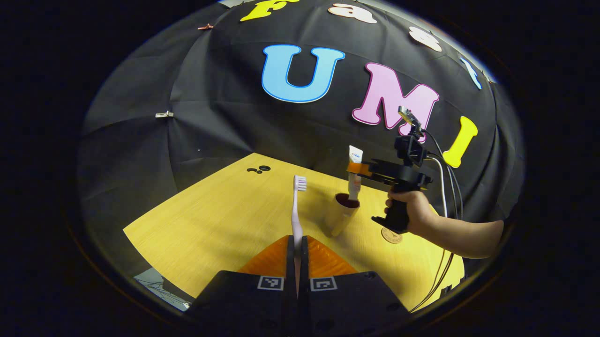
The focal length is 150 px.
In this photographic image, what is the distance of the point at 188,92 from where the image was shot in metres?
0.472

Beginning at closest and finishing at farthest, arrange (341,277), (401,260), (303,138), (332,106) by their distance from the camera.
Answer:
1. (341,277)
2. (401,260)
3. (332,106)
4. (303,138)

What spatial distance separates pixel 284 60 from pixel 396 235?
89.9 cm

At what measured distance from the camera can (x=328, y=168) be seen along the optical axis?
0.712 metres

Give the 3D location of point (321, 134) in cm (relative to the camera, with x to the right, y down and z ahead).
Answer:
(9.6, -18.5, 62.3)

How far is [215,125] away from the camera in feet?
2.103

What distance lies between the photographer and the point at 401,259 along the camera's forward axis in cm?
31.5

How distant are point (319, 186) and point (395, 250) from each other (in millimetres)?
430

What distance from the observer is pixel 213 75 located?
520 millimetres

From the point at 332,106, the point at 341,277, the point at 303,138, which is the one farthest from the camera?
the point at 303,138

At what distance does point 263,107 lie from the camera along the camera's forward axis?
23.79 inches

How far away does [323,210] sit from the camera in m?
0.495

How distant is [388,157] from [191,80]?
1039mm

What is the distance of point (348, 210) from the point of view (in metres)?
0.339

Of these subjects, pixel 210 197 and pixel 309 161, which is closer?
pixel 210 197

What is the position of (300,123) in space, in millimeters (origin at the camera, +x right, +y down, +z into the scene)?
(7, -240, 616)

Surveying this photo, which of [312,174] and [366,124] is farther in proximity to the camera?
[312,174]

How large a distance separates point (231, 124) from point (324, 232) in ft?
2.250

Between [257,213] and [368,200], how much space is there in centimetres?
48.2

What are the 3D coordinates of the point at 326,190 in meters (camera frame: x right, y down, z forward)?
(0.117, 0.087, 0.625)

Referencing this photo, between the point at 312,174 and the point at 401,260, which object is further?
the point at 312,174

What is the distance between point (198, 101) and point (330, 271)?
83.8cm

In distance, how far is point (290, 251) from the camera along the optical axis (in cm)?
10.6
